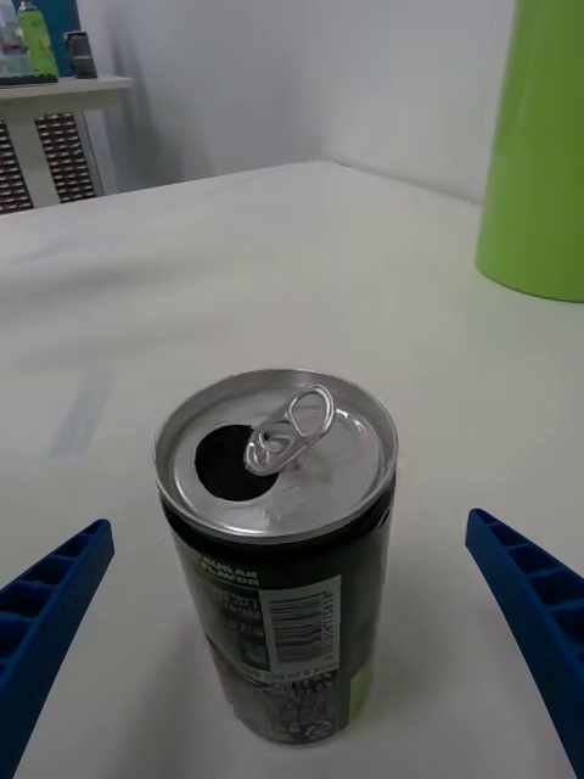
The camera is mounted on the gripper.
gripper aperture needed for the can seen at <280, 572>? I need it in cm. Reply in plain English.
The width of the can seen at <280, 572> is 4.5 centimetres.

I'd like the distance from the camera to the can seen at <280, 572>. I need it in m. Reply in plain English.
The can seen at <280, 572> is at a depth of 0.089 metres.

